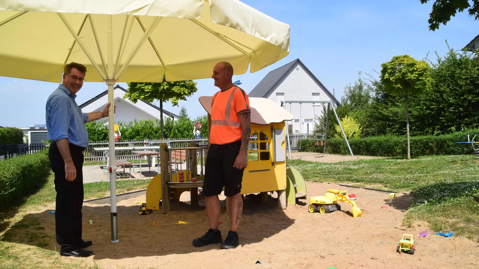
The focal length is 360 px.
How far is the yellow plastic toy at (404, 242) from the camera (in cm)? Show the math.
Edges: (409, 234), (410, 254)
True size: about 19.0 cm
Size in the image = sqrt((410 - 409)^2 + (254 - 234)^2) = 20 px
Distance = focal length * true size / size in the image = 360 * 19.0 / 20 = 342.0 cm
